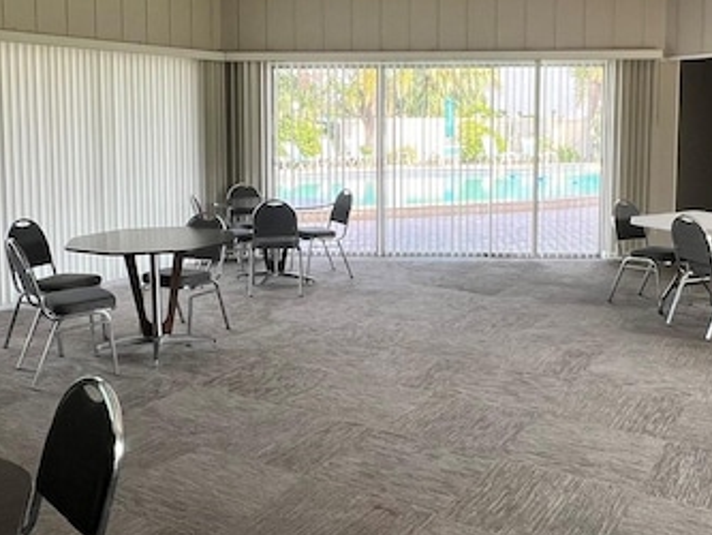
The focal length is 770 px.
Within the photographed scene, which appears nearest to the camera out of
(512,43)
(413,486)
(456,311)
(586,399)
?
(413,486)

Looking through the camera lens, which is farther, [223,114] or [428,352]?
[223,114]

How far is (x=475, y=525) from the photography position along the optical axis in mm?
3172

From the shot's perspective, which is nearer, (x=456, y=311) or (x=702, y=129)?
(x=456, y=311)

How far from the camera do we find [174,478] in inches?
141

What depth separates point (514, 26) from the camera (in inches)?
326

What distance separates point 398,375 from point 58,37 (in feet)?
14.2

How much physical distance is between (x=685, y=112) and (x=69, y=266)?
6.86 meters

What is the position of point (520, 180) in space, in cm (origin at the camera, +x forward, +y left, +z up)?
(864, -187, 99)

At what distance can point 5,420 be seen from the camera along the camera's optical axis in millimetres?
4211

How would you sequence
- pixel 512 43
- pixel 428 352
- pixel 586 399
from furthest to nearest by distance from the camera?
pixel 512 43
pixel 428 352
pixel 586 399

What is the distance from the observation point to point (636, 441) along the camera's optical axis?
3918 millimetres

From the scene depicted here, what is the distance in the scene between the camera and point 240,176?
8.87 meters

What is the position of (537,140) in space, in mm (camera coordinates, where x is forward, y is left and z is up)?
(8569, -2055, 1447)

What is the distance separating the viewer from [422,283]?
7.48 metres

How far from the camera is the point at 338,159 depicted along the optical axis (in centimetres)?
876

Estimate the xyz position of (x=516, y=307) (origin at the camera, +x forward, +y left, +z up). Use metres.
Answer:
(6.56, -1.36, -0.32)

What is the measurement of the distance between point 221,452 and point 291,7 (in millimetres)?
6018

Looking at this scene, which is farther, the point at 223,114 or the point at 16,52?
the point at 223,114

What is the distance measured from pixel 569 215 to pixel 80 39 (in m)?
5.49

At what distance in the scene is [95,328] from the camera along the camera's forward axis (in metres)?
5.90

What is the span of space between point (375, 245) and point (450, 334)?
129 inches

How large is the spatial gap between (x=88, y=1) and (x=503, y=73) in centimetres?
443
